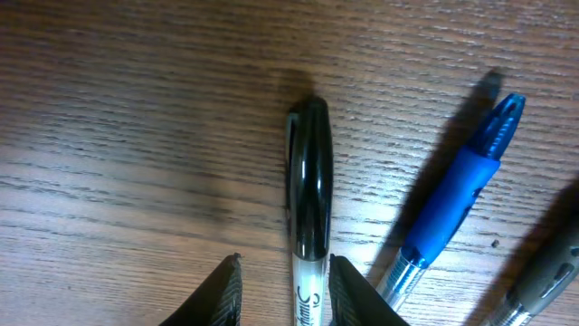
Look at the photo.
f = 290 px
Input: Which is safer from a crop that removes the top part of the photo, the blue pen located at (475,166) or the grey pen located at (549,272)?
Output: the grey pen
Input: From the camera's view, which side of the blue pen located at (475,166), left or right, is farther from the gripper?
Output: right
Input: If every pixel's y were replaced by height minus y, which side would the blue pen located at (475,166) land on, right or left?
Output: right
